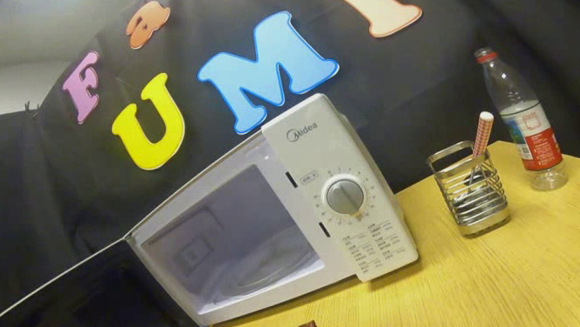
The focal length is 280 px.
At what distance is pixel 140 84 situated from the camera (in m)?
0.881

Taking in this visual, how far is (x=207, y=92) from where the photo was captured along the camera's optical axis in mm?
805

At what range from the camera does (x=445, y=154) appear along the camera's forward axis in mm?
346

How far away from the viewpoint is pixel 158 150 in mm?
863

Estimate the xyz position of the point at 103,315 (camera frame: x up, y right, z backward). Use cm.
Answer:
(-21.2, -26.3, -27.2)

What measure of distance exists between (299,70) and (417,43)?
1.005ft

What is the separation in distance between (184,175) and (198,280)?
0.448m

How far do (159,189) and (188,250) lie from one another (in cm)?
43.6

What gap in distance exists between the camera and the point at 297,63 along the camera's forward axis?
71.8 centimetres

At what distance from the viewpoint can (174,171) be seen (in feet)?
2.786

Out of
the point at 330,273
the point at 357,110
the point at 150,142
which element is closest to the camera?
the point at 330,273

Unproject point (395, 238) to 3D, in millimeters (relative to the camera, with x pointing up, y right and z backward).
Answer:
(-93, 119, -292)

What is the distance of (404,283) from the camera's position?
27.4cm

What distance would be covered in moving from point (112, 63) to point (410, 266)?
1.242m

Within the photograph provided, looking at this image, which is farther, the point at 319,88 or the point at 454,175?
the point at 319,88

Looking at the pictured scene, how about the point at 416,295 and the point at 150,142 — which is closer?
the point at 416,295

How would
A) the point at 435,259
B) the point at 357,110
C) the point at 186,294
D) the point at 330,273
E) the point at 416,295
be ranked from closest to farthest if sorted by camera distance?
the point at 416,295 → the point at 435,259 → the point at 330,273 → the point at 186,294 → the point at 357,110

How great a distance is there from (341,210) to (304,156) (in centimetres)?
7.6

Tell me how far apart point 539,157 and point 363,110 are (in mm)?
437

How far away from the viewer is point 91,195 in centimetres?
93.7

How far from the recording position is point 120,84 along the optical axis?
35.73 inches

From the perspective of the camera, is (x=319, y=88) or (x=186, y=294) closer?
(x=186, y=294)

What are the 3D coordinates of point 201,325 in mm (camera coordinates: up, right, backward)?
(-307, -162, -396)
